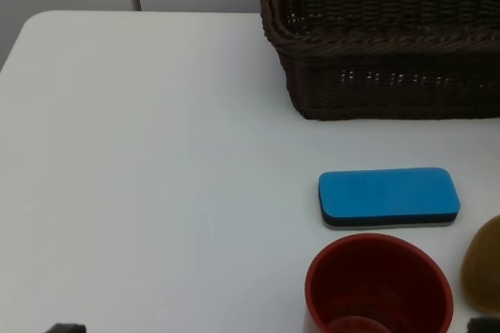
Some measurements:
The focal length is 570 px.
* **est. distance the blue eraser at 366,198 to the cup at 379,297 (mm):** 103
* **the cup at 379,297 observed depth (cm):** 40.0
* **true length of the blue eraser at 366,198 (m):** 0.114
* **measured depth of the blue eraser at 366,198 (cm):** 47.6
